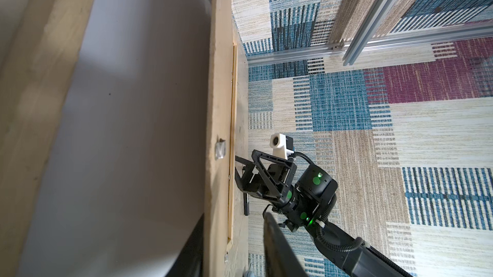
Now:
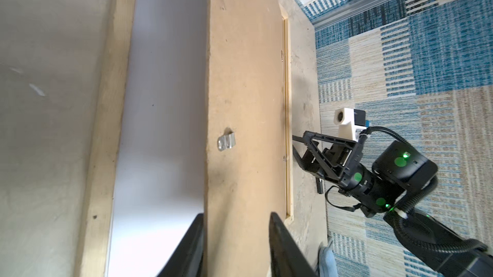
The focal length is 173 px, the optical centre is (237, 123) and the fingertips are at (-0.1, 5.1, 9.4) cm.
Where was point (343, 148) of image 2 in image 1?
[283, 167]
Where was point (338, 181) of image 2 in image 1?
[277, 198]
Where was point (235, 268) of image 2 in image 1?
out of view
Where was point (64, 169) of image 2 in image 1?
out of view
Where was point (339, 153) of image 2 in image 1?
[279, 172]
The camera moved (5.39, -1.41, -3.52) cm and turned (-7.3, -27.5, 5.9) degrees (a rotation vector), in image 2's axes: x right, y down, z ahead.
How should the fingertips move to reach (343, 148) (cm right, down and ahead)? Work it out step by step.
In image 1: (283, 167)
Lens distortion: small
With the camera's turn undone = (283, 167) rotated by (7.3, 27.5, -5.9) degrees = (397, 142)
Disparity in x = 397 − 343 = 54 px
Pixels from centre = 397 − 237 = 160 px
Depth = (focal length × move right − pixels from centre × move ahead) ÷ disparity = (173 × 5.39 − 160 × (-3.52)) ÷ 54 = (932.47 − (-563.2)) ÷ 54 = 1495.67 ÷ 54 = 27.7 cm
Right of the camera ≈ 17.1 cm
Down from the camera ≈ 3.8 cm
Offset = (right, down, depth) − fingertips = (17.1, 3.8, 27.7) − (-0.1, 5.1, 9.4) = (17.2, -1.3, 18.3) cm
Between the fingers? no
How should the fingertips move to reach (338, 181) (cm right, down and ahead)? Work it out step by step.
In image 1: (277, 198)
Lens distortion: small
With the camera's turn undone = (277, 198) rotated by (7.3, 27.5, -5.9) degrees = (389, 179)
Disparity in x = 389 − 338 = 51 px
Pixels from centre = 389 − 237 = 152 px
Depth = (focal length × move right − pixels from centre × move ahead) ÷ disparity = (173 × 5.39 − 152 × (-3.52)) ÷ 51 = (932.47 − (-535.04)) ÷ 51 = 1467.51 ÷ 51 = 28.8 cm
Right of the camera ≈ 16.9 cm
Down from the camera ≈ 9.1 cm
Offset = (right, down, depth) − fingertips = (16.9, 9.1, 28.8) − (-0.1, 5.1, 9.4) = (17.0, 4.0, 19.4) cm
Between the fingers? no
